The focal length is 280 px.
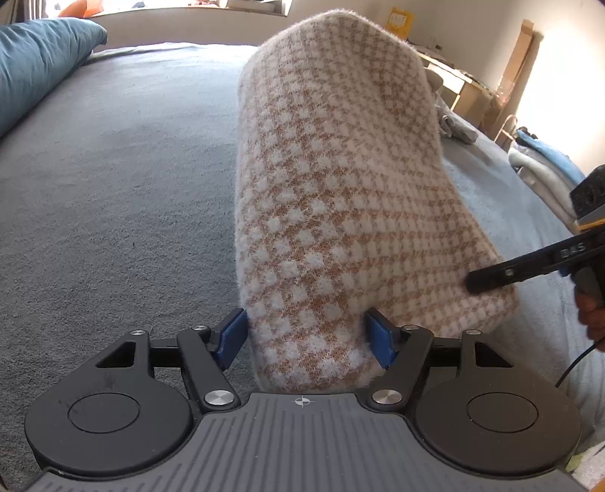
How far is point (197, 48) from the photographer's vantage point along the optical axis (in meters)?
0.70

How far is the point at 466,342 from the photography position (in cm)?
8.1

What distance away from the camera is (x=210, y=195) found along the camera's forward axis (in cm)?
27.0

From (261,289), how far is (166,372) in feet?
0.28

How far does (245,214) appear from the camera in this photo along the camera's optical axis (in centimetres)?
14.1

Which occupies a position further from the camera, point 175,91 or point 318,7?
point 318,7

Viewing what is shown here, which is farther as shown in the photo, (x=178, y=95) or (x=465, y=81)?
(x=465, y=81)

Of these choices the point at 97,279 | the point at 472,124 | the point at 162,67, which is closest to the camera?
the point at 97,279

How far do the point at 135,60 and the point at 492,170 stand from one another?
1.00 meters

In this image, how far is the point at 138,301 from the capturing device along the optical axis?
0.590ft

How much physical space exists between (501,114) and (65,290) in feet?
7.06

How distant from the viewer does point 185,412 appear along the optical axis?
0.05 meters

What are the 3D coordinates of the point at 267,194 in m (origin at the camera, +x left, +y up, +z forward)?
(0.018, 0.027, 0.140)

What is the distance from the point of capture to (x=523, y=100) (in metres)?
1.26

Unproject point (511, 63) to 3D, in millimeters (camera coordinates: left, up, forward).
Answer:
(-1359, 1214, 1179)

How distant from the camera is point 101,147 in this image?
28.0 centimetres

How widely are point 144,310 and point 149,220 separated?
9.1 centimetres

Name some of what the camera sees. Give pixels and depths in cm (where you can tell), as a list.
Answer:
- sweater [340,189]
- bed [113,189]: 24.1 cm
